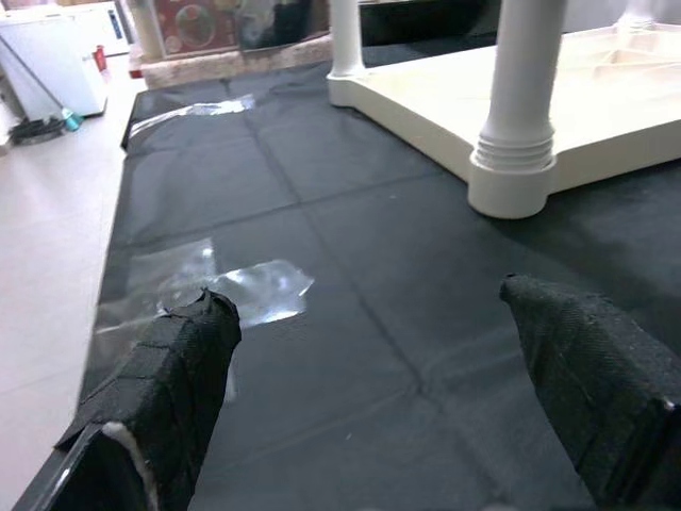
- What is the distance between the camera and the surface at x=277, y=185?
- Its depth is about 38.7 cm.
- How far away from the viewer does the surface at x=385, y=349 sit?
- 22.0 cm.
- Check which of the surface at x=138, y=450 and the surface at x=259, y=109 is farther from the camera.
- The surface at x=259, y=109 is further away.
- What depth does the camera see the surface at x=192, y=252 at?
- The camera is 31.2 cm from the surface at x=192, y=252.
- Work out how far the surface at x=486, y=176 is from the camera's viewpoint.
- About 29.2 cm from the camera.
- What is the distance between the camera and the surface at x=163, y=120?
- The depth is 57.2 cm.
